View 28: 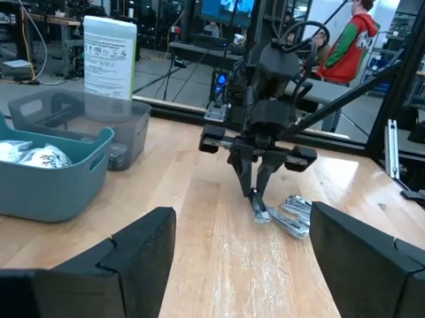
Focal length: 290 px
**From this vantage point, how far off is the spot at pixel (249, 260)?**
About 324 millimetres from the camera.

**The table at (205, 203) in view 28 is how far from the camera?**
415 millimetres, roughly.

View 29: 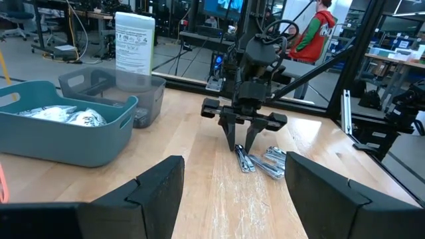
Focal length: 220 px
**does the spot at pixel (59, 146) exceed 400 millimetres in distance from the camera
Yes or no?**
No

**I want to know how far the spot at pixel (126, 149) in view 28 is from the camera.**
449 millimetres from the camera.

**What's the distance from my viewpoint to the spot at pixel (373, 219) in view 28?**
Maybe 448 millimetres.

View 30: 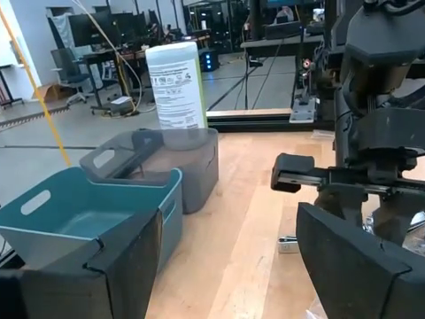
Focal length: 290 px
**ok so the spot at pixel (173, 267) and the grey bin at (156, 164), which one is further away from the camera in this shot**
It would be the grey bin at (156, 164).

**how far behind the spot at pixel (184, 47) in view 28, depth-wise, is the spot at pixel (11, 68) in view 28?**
The spot at pixel (11, 68) in view 28 is farther by 2260 millimetres.

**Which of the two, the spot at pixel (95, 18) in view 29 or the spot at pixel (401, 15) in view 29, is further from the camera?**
The spot at pixel (95, 18) in view 29 is the farther one.

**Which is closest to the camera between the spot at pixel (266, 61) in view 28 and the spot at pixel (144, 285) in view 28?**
The spot at pixel (144, 285) in view 28 is nearer the lens.

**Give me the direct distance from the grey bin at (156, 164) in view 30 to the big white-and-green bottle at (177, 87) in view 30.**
That's roughly 156 millimetres.

